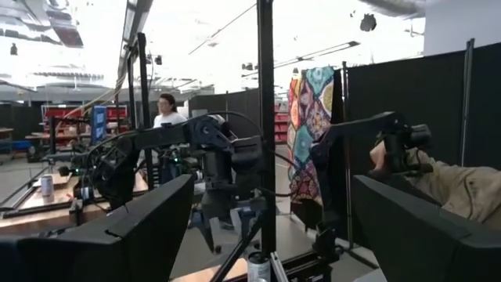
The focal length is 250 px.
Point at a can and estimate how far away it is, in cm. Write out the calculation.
Location: (258, 262)
Edge pixels: (247, 266), (270, 266)
Size in the image = 270 - 247 = 23 px
True size: about 5.6 cm
Depth = focal length * true size / size in the image = 250 * 5.6 / 23 = 60.9 cm
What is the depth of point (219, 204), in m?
0.490
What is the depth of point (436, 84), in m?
1.763
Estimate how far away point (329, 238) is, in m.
0.857
